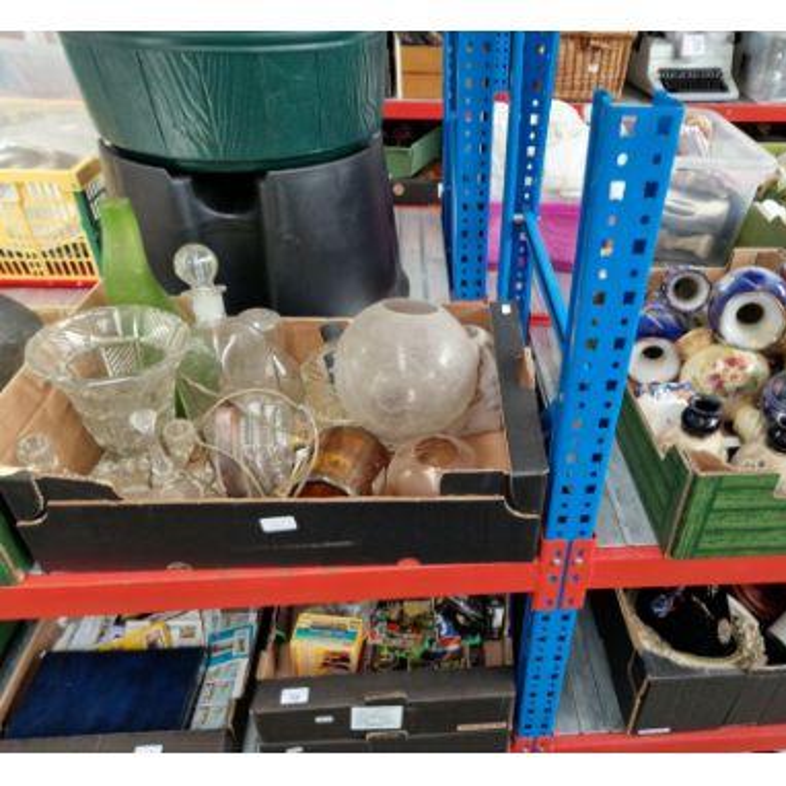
> Planning a pinch grasp: is the glass decanter near <221, 342> narrower than the 7cm finger gap?
Nope.
> depth of the black cardboard box near <731, 688>
Measure in cm.
124.5cm.
> What's the camera's distance to the glass decanter near <221, 342> (cm)?
110.0cm.
